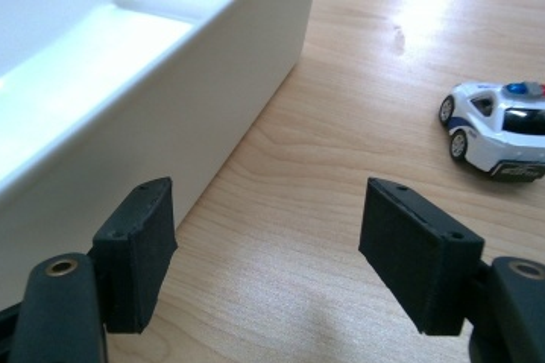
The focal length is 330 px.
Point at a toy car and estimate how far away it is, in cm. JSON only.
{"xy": [503, 131], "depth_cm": 15.0}
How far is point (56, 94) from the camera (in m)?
0.224
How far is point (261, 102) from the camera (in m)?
0.197
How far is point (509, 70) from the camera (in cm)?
21.9
